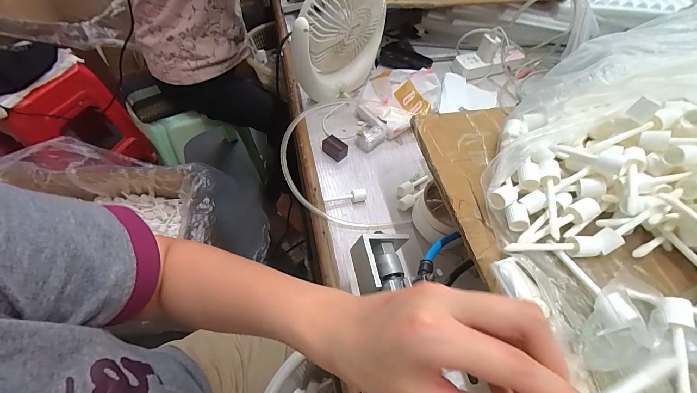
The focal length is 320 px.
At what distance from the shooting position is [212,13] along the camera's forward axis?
0.79 m

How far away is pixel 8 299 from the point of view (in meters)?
0.18

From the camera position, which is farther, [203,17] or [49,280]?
[203,17]

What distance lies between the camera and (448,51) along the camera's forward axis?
0.74 metres

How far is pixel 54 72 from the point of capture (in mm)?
1003

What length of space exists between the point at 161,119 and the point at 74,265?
0.89 m

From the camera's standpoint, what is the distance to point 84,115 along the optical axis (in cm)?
142.1

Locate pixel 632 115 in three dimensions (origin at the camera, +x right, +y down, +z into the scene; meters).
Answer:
(0.272, -0.077, 0.307)

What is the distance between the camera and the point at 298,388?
537mm

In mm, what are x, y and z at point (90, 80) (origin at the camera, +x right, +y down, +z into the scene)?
(-862, -388, 1072)

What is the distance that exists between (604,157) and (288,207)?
97.4 cm

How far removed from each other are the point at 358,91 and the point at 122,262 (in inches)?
20.07

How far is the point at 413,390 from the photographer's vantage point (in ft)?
0.52

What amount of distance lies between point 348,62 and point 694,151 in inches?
19.58

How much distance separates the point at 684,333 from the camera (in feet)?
0.79

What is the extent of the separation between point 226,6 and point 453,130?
2.364 ft

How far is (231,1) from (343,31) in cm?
48.1

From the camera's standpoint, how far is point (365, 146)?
54.4 centimetres

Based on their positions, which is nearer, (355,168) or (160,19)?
(355,168)

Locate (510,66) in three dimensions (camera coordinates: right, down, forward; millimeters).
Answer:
(360, -288, 711)

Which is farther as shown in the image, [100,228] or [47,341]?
[100,228]

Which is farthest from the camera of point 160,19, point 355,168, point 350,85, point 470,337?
point 160,19

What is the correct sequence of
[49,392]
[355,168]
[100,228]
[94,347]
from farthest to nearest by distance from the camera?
[355,168] > [100,228] > [94,347] > [49,392]
